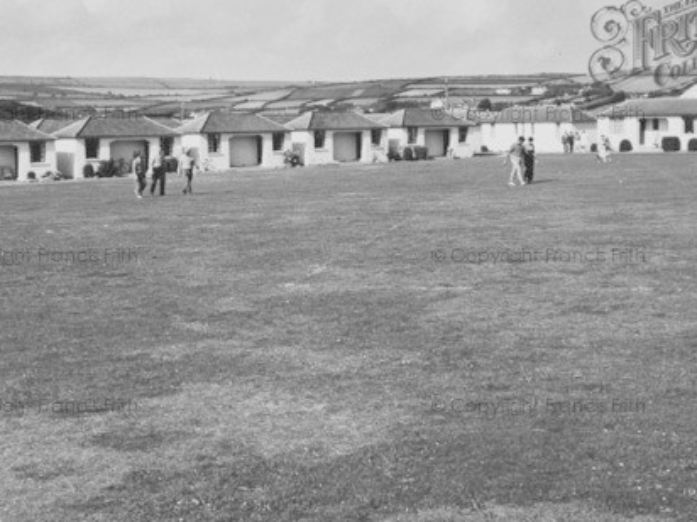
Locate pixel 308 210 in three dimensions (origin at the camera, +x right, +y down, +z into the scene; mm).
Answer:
(-1253, -1597, 31481)

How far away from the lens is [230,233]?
2461 cm

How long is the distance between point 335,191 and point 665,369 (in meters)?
30.8

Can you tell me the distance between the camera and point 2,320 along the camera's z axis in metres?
13.7

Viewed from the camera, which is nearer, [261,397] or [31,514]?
[31,514]

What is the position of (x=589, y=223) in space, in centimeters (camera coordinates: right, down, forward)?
(593, -92, 2488)

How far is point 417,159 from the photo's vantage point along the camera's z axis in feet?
259

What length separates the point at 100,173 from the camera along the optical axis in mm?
65733

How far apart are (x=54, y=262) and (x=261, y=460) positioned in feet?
42.5

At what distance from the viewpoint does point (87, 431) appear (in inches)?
339

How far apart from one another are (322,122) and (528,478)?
72.2 m

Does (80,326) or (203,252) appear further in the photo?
(203,252)

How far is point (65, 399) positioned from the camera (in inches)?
378

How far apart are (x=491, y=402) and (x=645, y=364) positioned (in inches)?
89.4

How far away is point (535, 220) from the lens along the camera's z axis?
26.1 meters

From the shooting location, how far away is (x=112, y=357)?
11.3m

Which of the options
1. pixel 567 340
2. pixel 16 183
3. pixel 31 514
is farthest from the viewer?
pixel 16 183

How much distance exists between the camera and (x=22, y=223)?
96.2ft

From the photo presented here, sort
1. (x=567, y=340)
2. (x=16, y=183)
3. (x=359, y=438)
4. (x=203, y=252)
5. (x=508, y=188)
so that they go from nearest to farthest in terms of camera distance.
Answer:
1. (x=359, y=438)
2. (x=567, y=340)
3. (x=203, y=252)
4. (x=508, y=188)
5. (x=16, y=183)

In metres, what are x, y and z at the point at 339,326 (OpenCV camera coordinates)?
(-0.12, 0.85, 12.90)

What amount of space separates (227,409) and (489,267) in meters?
9.41

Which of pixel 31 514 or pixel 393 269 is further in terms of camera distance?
pixel 393 269

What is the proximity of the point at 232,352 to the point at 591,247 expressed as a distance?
10679 mm
